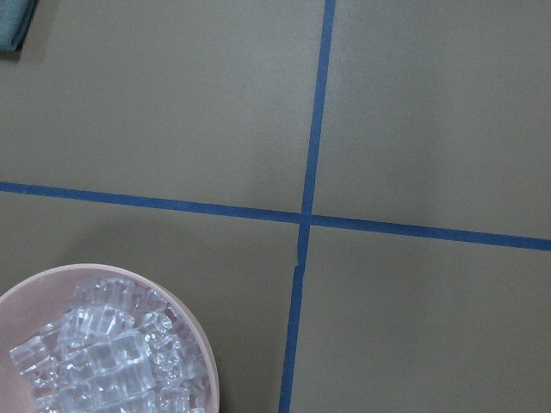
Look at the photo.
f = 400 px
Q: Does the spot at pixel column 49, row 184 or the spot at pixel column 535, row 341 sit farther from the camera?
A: Of the spot at pixel column 49, row 184 and the spot at pixel column 535, row 341, the more distant from the viewpoint is the spot at pixel column 49, row 184.
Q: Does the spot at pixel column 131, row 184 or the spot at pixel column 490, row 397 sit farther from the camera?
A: Of the spot at pixel column 131, row 184 and the spot at pixel column 490, row 397, the more distant from the viewpoint is the spot at pixel column 131, row 184.
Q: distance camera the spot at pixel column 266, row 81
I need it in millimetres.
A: From where the picture was taken, the spot at pixel column 266, row 81 is about 404 millimetres away.
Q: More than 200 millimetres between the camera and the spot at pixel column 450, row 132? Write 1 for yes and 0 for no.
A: 1
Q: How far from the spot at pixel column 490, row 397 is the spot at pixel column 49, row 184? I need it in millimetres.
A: The spot at pixel column 49, row 184 and the spot at pixel column 490, row 397 are 466 millimetres apart.
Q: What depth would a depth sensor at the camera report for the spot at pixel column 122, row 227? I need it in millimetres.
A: The picture puts the spot at pixel column 122, row 227 at a depth of 397 millimetres.
